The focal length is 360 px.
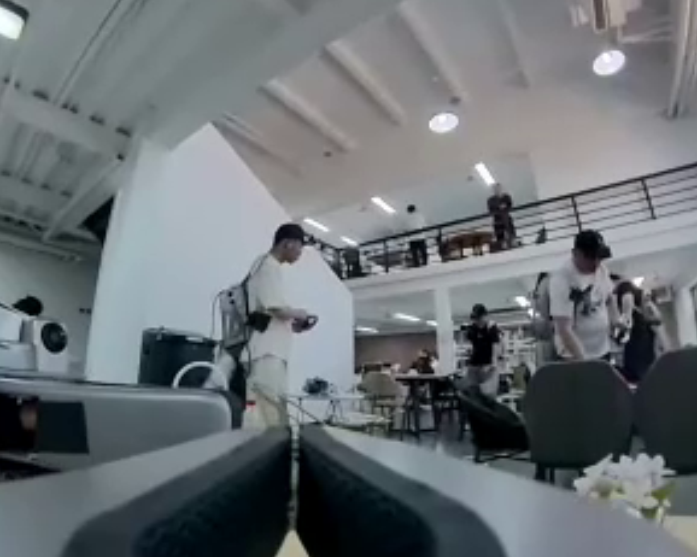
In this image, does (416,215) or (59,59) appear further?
(416,215)

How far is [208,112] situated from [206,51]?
1.261ft

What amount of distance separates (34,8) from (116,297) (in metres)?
1.91

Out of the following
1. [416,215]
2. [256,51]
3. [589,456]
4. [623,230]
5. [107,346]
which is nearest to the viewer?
[589,456]

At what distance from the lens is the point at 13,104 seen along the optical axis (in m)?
1.86

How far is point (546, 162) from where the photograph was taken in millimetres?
6096

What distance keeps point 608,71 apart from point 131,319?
21.925ft

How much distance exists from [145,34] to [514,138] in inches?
257.00

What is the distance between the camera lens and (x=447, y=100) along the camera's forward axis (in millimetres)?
6557

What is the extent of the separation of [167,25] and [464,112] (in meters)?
6.43

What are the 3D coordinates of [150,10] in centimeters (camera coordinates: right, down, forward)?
(-106.2, -149.3, 153.1)

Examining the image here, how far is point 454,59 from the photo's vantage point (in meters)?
5.51

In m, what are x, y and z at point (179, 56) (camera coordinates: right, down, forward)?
(-1.027, -1.391, 1.880)

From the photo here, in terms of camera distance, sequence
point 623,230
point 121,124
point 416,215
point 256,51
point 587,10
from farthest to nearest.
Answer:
point 416,215 > point 623,230 > point 587,10 > point 121,124 > point 256,51

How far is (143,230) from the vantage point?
7.571 ft

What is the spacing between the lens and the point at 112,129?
2468 millimetres

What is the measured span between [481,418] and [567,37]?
19.882 feet

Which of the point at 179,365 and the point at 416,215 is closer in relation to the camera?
the point at 179,365

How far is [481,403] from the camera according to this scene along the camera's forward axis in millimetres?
1939

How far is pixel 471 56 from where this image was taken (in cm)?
544.6

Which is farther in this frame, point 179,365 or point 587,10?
point 587,10

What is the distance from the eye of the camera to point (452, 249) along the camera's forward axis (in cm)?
705.3

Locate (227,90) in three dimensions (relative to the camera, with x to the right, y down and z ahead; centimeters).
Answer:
(-69.7, -112.1, 191.8)
